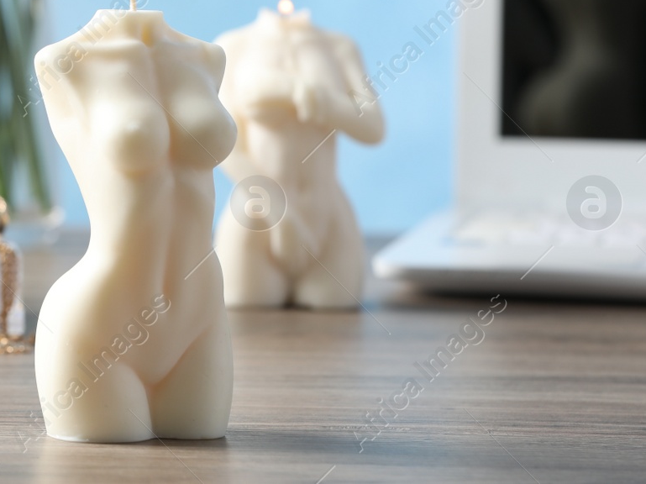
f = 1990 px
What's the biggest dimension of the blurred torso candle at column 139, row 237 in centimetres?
9.5 cm
